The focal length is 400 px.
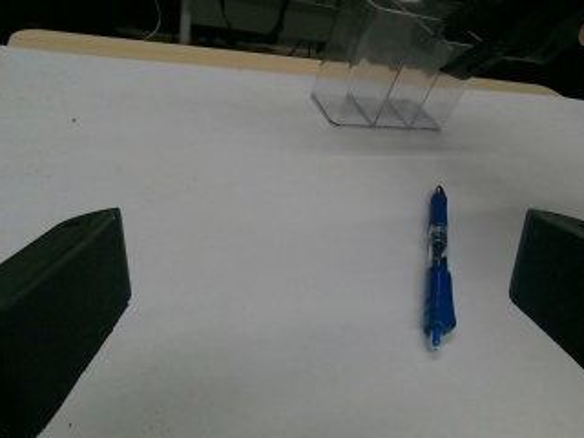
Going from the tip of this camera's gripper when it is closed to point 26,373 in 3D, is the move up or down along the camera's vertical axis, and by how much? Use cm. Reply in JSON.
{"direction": "down", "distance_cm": 2.1}

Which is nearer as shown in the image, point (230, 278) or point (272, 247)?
point (230, 278)

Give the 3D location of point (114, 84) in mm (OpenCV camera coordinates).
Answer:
(-141, -107, 314)

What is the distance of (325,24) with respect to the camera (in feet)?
5.316

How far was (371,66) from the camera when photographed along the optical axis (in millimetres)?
326

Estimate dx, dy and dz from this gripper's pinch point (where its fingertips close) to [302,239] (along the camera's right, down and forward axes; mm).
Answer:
(-4, 10, 125)

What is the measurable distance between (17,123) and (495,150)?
40.6cm

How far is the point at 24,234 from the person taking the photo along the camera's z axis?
193 mm

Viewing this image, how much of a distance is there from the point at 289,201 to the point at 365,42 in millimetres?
151

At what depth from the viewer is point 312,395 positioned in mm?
169

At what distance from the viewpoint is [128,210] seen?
0.221 metres

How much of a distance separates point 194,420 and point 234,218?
0.115 m

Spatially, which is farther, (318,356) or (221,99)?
(221,99)

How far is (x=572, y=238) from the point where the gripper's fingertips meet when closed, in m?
0.057

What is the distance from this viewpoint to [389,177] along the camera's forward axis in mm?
310

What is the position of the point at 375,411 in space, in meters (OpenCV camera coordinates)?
(0.036, 0.083, 0.170)

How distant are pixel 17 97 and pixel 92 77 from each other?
6.0cm

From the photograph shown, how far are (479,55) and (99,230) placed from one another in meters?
0.303

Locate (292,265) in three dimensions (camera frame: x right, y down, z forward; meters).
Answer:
(0.001, 0.026, 0.220)

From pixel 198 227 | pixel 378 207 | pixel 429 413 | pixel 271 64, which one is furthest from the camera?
pixel 271 64

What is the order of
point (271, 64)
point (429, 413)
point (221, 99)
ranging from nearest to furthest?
point (429, 413) → point (221, 99) → point (271, 64)

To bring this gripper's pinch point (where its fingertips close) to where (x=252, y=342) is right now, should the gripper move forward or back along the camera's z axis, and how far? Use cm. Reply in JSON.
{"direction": "forward", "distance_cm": 6.9}

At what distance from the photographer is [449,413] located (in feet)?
0.582

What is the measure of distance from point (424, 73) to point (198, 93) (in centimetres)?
19.6

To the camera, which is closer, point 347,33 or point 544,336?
point 544,336

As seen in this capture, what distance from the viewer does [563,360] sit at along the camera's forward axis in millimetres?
215

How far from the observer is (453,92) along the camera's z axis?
365mm
